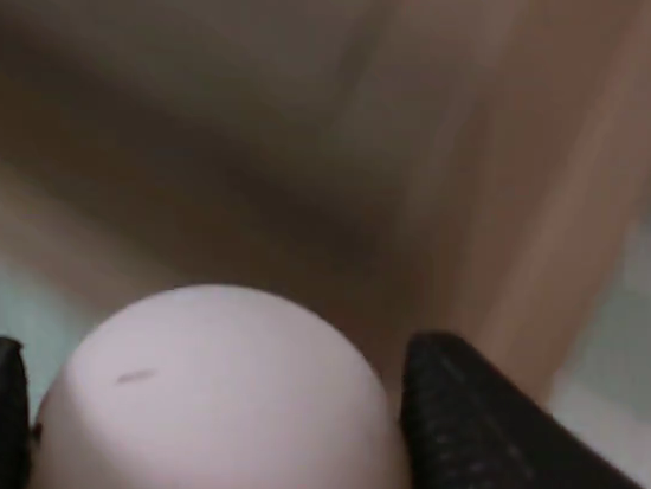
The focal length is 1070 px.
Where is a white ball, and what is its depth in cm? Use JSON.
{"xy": [220, 441], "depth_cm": 9.5}
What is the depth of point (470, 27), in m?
0.273
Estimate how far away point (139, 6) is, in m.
0.283
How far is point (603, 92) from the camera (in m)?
0.178
